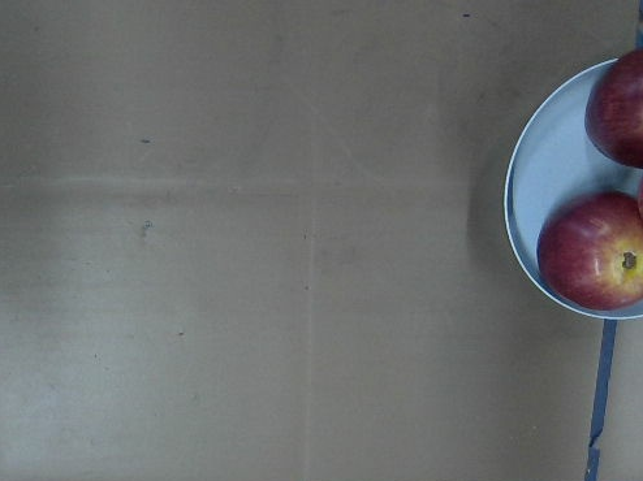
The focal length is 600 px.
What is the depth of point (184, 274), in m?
0.45
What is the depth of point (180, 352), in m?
0.46
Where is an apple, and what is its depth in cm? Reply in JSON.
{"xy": [603, 260], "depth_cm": 38.5}
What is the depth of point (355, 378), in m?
0.47
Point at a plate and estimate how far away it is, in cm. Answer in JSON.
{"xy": [557, 165], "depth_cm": 43.2}
